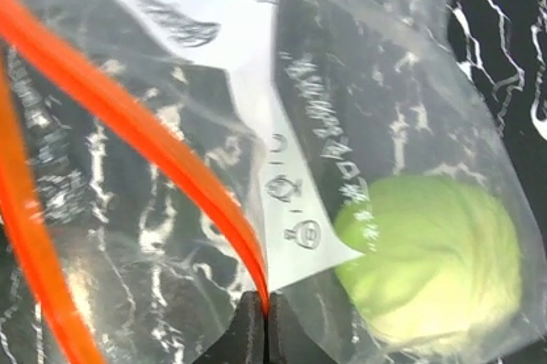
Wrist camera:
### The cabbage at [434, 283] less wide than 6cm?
No.

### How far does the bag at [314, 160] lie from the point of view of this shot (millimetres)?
Depth: 324mm.

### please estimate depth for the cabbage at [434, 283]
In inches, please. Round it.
That's 12in.

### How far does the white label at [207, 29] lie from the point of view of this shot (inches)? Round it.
13in or so.

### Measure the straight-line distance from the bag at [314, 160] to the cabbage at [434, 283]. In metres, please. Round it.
It comes to 0.11m.

